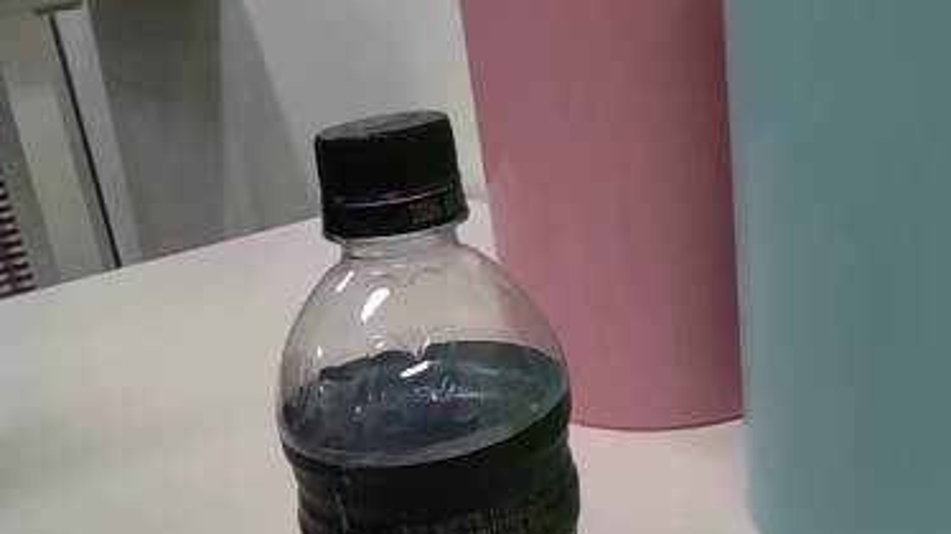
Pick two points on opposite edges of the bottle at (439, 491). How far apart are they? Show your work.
Real size: about 6.4 cm
Endpoints: (298, 509), (576, 474)
Apparent size = sqrt((576 - 298)^2 + (509 - 474)^2) = 280 px
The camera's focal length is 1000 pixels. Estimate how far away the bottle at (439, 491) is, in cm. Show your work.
Depth = focal length * real size / apparent size = 1000 * 6.4 / 280 = 22.9 cm
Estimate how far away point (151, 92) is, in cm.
217.7
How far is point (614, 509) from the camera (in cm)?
40.7
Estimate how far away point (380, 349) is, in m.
0.21
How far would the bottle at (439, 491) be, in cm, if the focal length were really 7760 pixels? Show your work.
Depth = focal length * real size / apparent size = 7760 * 6.4 / 280 = 177.4 cm
